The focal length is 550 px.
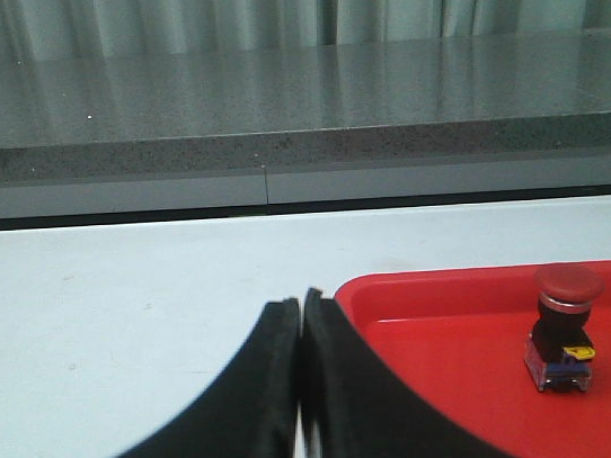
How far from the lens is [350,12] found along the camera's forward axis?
1.022 meters

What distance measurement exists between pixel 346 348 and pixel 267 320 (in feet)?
0.058

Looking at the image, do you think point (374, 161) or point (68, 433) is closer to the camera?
point (68, 433)

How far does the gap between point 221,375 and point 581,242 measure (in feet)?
1.721

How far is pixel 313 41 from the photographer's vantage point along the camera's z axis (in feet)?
3.432

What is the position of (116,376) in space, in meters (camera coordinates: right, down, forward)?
(-0.133, 0.104, 0.397)

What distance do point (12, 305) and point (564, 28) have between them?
3.419ft

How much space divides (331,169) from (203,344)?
0.256 m

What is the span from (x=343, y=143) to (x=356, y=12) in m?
0.544

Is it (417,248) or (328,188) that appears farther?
(328,188)

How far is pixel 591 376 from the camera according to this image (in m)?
0.368

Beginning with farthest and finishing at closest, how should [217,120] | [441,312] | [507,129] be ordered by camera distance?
[217,120], [507,129], [441,312]

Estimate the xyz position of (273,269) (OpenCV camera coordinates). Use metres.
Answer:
(-0.030, 0.038, 0.517)

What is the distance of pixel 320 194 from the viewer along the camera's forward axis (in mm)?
616

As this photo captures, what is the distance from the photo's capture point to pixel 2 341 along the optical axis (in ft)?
1.434

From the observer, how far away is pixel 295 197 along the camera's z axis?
61.7 cm

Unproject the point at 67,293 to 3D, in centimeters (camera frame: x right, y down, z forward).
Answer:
(-21.2, 5.7, 49.6)

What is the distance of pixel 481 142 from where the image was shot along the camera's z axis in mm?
585

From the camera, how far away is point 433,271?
437mm

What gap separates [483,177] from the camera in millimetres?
607

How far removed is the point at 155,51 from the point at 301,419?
3.477 ft

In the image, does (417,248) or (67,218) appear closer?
(417,248)

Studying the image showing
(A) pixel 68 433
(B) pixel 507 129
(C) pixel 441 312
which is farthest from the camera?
(B) pixel 507 129
